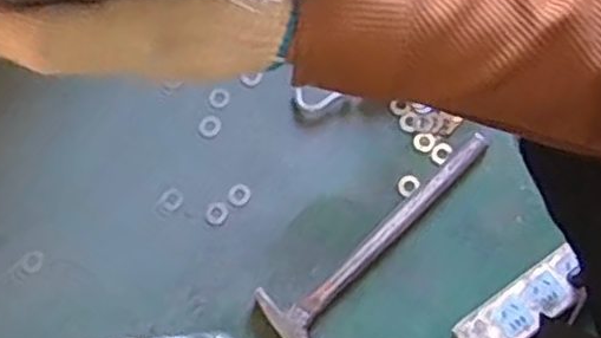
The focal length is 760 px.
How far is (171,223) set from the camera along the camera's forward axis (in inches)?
33.93

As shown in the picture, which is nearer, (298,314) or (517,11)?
(517,11)

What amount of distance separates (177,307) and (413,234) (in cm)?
26.4

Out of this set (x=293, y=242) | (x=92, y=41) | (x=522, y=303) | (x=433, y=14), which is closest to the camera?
(x=92, y=41)

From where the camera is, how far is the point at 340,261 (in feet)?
2.661

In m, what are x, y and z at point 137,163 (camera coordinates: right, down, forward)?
(-0.179, -0.007, 0.871)

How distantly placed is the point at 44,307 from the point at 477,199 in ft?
1.595

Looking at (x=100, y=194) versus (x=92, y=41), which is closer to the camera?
(x=92, y=41)

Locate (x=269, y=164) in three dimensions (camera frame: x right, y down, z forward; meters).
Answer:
(-0.034, -0.005, 0.881)

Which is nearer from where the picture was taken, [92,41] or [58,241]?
[92,41]

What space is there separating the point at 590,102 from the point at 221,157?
0.550 m

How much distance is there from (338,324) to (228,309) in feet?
0.379

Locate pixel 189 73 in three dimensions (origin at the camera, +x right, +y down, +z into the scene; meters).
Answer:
(-0.047, -0.041, 0.331)

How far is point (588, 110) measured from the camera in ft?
1.239

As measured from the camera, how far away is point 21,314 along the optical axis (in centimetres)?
87.3

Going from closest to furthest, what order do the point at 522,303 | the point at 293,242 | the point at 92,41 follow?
the point at 92,41 < the point at 522,303 < the point at 293,242

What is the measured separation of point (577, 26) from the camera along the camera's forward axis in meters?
0.352

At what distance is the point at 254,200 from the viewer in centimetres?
86.1

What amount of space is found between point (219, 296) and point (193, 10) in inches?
21.57

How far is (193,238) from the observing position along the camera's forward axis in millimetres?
853

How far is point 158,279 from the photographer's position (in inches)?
33.71

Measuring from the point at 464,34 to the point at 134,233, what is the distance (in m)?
0.589

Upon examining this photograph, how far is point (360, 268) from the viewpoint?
810mm
